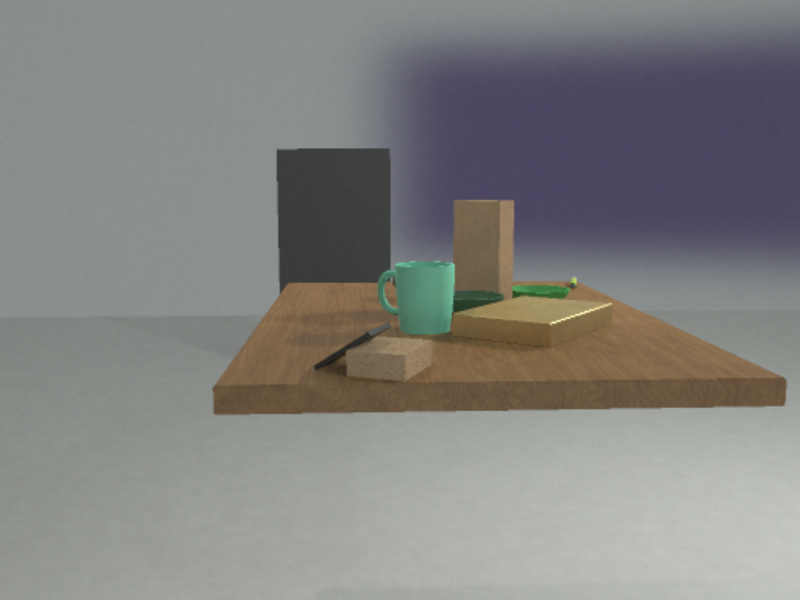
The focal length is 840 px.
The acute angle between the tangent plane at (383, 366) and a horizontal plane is 90 deg.
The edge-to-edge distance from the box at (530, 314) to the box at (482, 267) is 3.8 centimeters.
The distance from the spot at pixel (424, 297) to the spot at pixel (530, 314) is 13.7 centimeters.
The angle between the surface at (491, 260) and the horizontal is 90 deg.
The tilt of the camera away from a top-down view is 82 deg.
